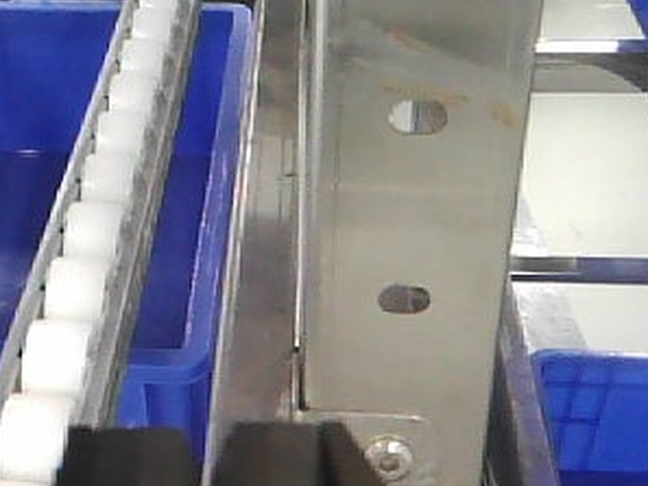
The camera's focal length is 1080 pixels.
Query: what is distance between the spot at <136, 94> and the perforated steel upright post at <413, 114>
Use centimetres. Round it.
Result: 26
